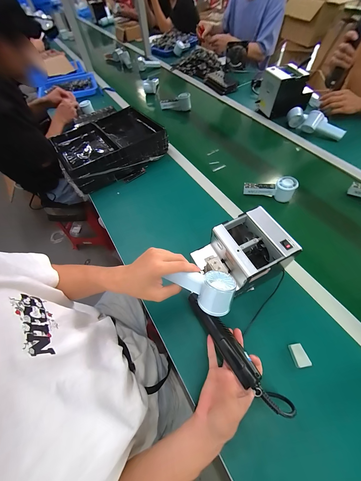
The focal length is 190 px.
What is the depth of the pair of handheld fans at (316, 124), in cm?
75.8
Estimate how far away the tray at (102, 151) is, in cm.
75.0
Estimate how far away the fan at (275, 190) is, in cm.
60.3
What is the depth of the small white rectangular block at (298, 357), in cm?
38.4
